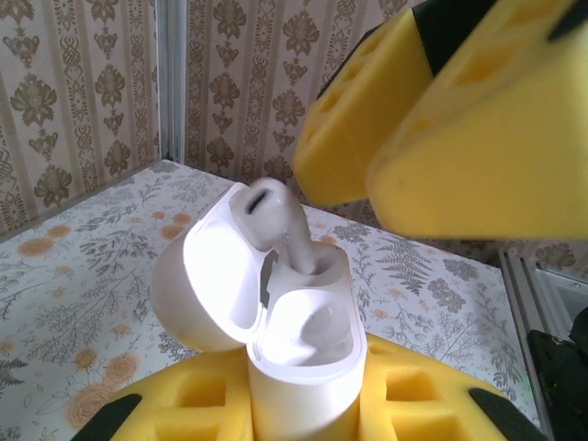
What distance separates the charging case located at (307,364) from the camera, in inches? approximately 2.6 inches
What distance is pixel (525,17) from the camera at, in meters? approximately 0.060 meters
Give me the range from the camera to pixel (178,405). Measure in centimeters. approximately 6.6 centimeters
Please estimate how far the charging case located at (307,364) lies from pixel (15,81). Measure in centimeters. approximately 59.4 centimeters
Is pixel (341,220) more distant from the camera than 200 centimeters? no
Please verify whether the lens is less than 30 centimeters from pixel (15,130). no
